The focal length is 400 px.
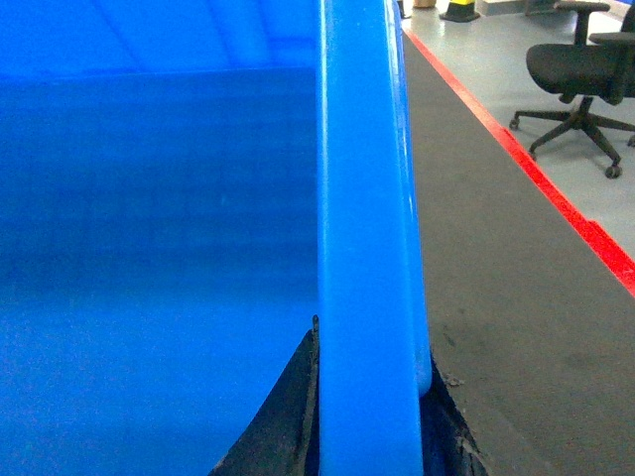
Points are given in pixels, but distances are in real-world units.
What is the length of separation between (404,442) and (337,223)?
38 millimetres

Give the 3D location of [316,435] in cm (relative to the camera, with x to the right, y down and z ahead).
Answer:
(-0.1, 3.3, 7.0)

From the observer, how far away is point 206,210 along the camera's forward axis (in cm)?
24.6

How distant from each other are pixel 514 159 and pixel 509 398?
488mm

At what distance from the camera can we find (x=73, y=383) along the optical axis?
22.1 centimetres

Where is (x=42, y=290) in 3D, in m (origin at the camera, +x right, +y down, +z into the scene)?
(-0.173, 0.026, 0.244)

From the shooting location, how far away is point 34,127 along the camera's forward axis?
10.29 inches

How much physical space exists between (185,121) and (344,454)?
247mm

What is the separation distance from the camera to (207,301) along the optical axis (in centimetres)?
23.0

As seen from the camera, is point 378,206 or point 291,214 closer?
point 378,206

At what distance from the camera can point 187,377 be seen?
216 mm

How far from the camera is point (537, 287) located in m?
0.47

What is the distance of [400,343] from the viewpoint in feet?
0.22

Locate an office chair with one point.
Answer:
(580,74)

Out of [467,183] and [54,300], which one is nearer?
[54,300]

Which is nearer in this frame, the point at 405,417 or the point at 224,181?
the point at 405,417

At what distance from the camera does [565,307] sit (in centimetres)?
44.1

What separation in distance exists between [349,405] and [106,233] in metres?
0.24
